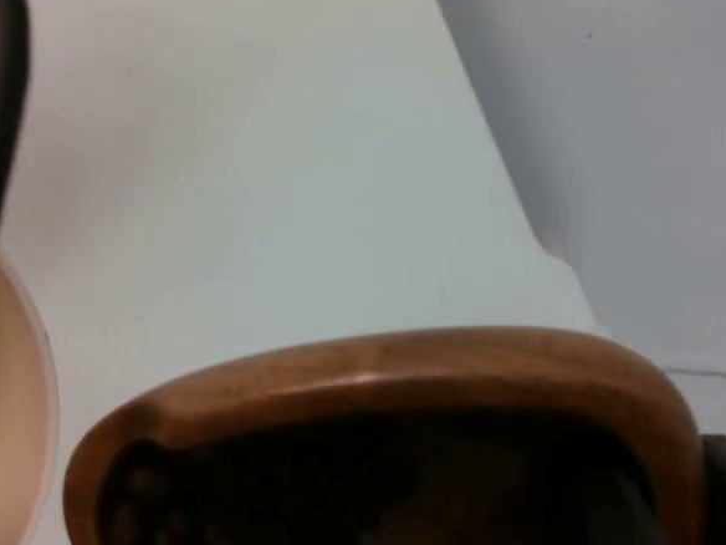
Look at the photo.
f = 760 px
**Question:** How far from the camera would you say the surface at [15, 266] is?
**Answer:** Looks like 326 millimeters.

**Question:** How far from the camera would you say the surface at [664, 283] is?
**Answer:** Looks like 586 millimeters.

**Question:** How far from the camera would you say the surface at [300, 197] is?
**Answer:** Looks like 436 millimeters.

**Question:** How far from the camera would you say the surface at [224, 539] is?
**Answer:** Looks like 113 millimeters.

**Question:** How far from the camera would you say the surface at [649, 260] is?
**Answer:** Looks like 583 millimeters.

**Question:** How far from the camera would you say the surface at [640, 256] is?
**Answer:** Looks like 587 millimeters.

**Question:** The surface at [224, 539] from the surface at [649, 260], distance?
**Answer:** I'd say 529 millimeters.

